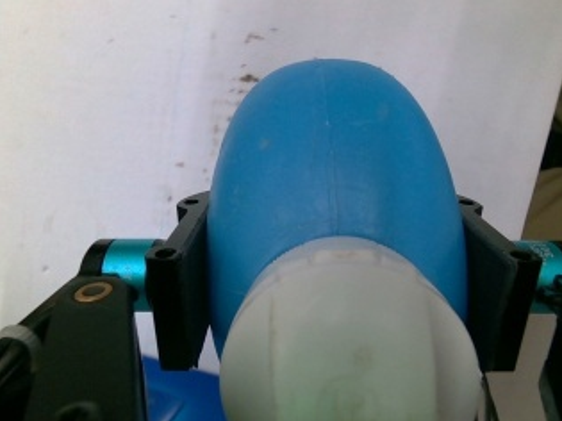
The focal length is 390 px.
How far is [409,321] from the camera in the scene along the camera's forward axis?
5.6cm

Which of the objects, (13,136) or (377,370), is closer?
(377,370)

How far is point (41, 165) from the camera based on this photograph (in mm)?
363

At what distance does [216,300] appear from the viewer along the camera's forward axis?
0.280ft

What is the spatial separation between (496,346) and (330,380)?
45 mm

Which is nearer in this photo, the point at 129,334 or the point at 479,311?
the point at 129,334

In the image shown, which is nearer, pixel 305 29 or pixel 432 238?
pixel 432 238

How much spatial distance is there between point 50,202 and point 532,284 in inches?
15.55

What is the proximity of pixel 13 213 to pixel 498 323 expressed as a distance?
0.423 meters

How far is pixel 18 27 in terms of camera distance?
0.351 m

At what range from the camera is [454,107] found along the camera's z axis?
298mm

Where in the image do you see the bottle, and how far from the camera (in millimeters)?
(332, 202), 77 millimeters

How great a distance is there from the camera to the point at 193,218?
0.094 m

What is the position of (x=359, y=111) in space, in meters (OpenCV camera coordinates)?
(0.018, -0.023, 0.090)

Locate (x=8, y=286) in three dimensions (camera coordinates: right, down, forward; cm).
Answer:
(-26.8, 7.5, 38.5)

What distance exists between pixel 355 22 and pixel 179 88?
0.155 meters

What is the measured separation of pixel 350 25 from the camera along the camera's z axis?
11.94 inches

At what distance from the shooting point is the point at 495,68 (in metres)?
0.290
